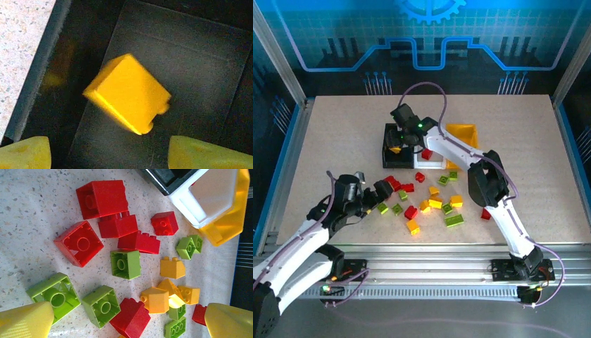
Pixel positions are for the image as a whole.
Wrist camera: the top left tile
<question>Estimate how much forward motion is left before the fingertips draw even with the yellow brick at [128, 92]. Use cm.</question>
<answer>5.5</answer>
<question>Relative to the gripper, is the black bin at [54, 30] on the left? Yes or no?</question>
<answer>Yes.</answer>
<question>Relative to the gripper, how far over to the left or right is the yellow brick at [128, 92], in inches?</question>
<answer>0.5 right</answer>
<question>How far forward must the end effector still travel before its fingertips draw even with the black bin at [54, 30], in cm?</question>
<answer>5.1</answer>
